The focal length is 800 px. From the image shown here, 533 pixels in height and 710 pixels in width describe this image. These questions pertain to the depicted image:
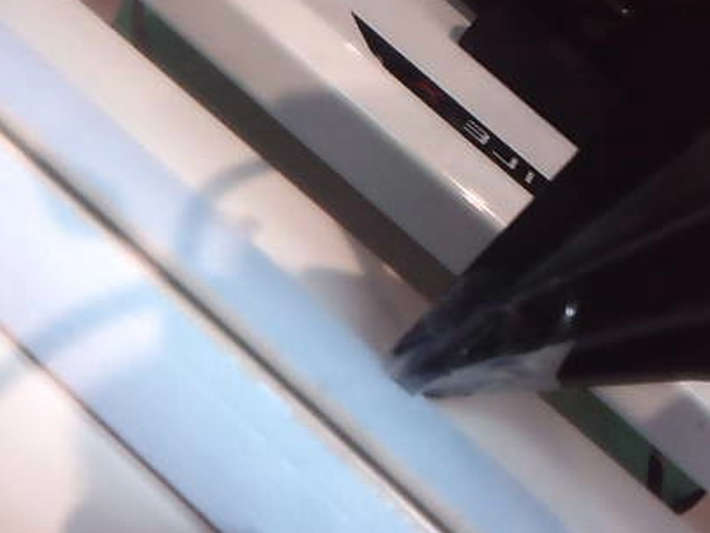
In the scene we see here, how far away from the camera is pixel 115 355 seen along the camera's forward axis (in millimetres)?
110

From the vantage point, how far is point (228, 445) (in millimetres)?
108

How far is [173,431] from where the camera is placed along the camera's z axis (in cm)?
10.8

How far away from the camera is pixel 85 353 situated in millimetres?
110

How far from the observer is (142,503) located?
0.353 feet

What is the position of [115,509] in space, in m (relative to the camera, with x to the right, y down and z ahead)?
(-0.032, 0.033, 0.107)

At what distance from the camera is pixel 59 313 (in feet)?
0.363

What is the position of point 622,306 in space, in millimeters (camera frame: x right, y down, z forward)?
(33, 5, 102)

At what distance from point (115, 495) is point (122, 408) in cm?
1.1

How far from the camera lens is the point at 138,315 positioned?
4.38 inches

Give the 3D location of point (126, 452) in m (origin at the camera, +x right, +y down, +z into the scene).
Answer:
(-0.031, 0.026, 0.110)

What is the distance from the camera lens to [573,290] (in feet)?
0.344

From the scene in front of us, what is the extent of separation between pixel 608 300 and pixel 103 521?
2.84 inches

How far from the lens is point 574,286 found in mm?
105
